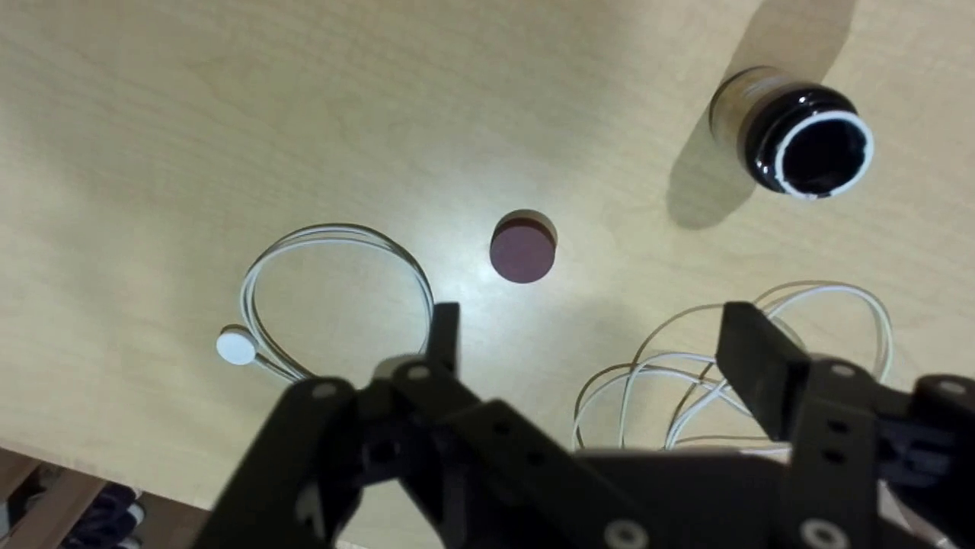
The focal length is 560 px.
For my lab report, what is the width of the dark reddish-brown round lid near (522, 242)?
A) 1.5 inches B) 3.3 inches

A

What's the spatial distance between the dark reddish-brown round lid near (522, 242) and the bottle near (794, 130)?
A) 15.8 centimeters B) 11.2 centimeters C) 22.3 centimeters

A

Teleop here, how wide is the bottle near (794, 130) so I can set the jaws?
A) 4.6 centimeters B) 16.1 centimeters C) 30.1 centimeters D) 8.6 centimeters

A

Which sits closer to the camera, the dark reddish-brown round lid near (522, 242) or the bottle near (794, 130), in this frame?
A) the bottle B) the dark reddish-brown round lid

A

